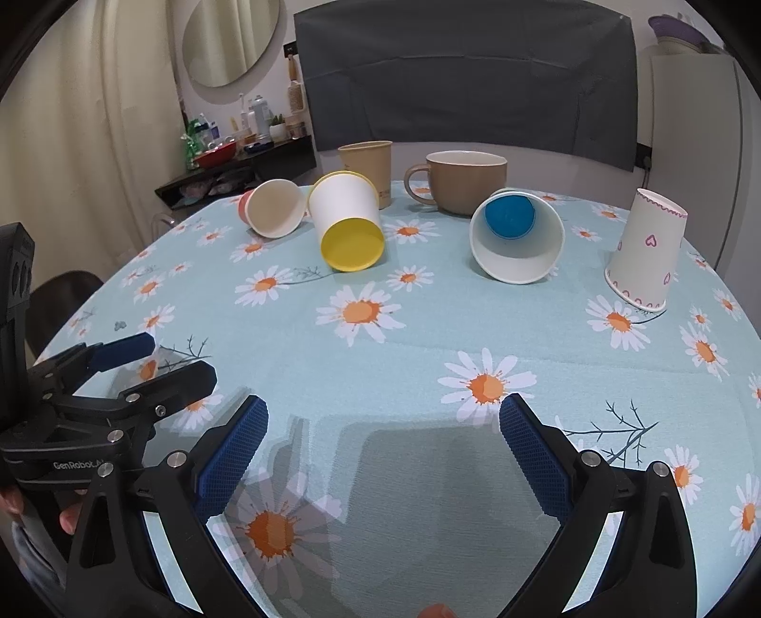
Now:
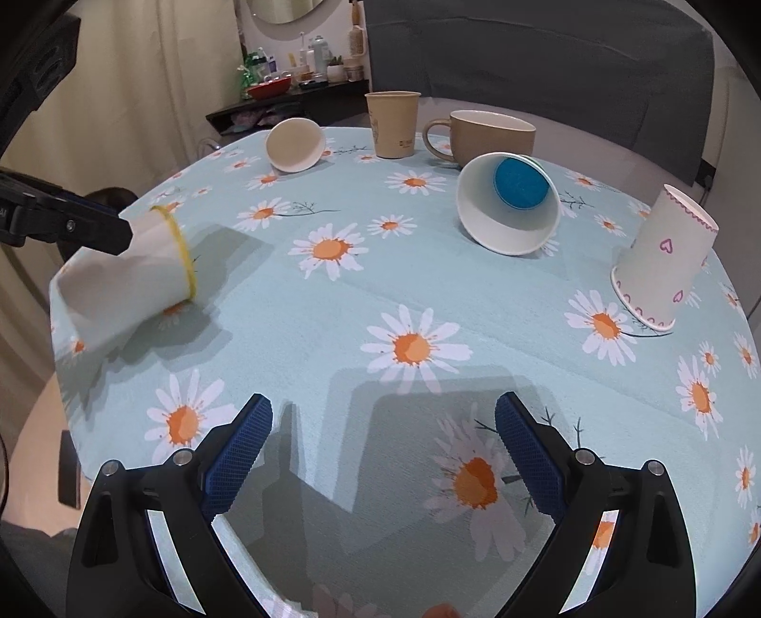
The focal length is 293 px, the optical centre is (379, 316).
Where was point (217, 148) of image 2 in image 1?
[173, 223]
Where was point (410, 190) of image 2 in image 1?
[409, 240]
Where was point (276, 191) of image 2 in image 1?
[268, 260]
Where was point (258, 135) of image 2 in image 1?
[218, 204]
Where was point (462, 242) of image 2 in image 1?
[481, 281]
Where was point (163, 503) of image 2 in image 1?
on the gripper
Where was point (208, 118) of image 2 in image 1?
[157, 192]
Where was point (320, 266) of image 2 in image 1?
[359, 331]
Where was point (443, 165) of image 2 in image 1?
[424, 210]
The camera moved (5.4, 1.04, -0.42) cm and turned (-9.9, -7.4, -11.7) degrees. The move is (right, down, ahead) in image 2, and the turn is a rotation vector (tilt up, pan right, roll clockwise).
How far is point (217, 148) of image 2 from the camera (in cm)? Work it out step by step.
In image 1: (173, 223)
Lens distortion: too large to triangulate
Estimated depth ≈ 79.0 cm
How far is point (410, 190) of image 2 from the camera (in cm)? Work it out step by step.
In image 1: (409, 240)
Lens distortion: too large to triangulate
Estimated depth ≈ 26.6 cm
